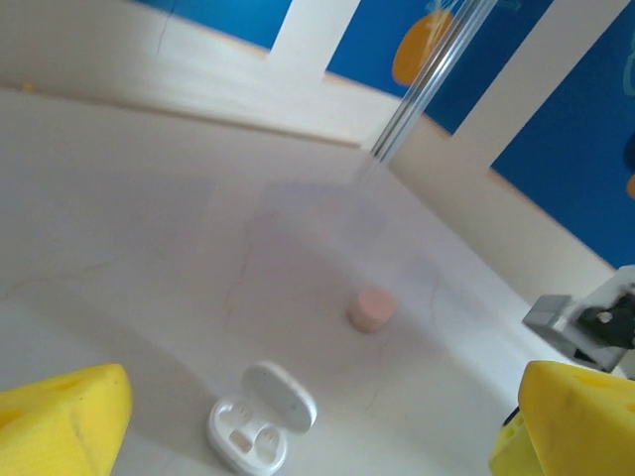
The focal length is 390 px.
Pick the farther one: the spot at pixel <72, 411> or the spot at pixel <464, 375>.
(1) the spot at pixel <464, 375>
(2) the spot at pixel <72, 411>
(1)
What's the distance to the spot at pixel <316, 224> from the camera position?
(1) 23.1 cm
(2) 15.1 cm
(3) 54.4 cm
(4) 35.5 cm
(3)
The spot at pixel <27, 401> is how far from the camera?
(1) 27.1 cm
(2) 17.5 cm
(3) 7.3 cm
(4) 11.3 cm
(3)
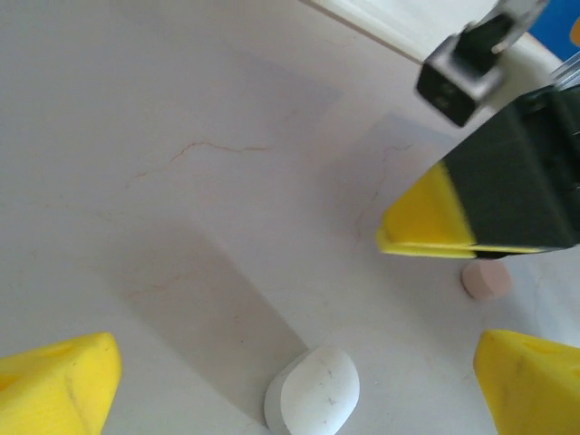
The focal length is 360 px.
Pick the farther one: the spot at pixel <119, 255> or the spot at pixel <419, 53>.
(1) the spot at pixel <119, 255>
(2) the spot at pixel <419, 53>
(2)
What's the distance to the spot at pixel <50, 218> from the camera position?
(1) 12.4 cm
(2) 27.5 cm
(3) 41.0 cm
(4) 18.5 cm
(4)
The spot at pixel <87, 89> is how far from the camera?
(1) 11.9 cm
(2) 23.5 cm
(2)
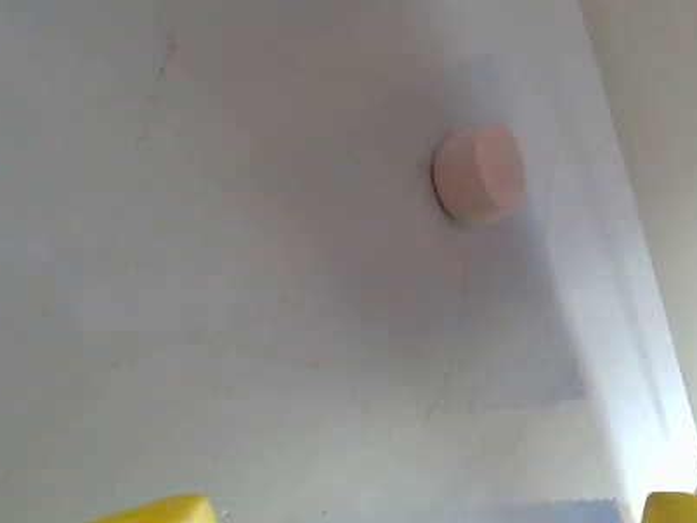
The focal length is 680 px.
Pick the farther one: the spot at pixel <380, 71> or the spot at pixel <151, 45>.
(1) the spot at pixel <151, 45>
(2) the spot at pixel <380, 71>
(2)
What's the distance to the spot at pixel <170, 200> from the camera position?
(1) 38.4 cm
(2) 8.0 cm
(3) 17.5 cm
(4) 84.2 cm
(3)
The spot at pixel <633, 373> is how far from the camera?
(1) 22.7 cm
(2) 108.2 cm
(3) 49.5 cm
(4) 236.3 cm
(3)
